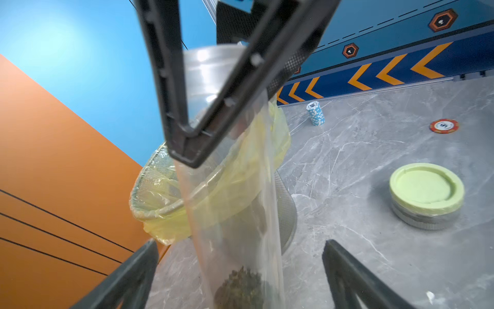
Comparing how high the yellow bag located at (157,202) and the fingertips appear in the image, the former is higher.
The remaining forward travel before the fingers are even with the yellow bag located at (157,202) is 18.9 centimeters.
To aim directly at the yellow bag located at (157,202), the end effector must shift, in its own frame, down.
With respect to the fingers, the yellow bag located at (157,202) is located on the left.
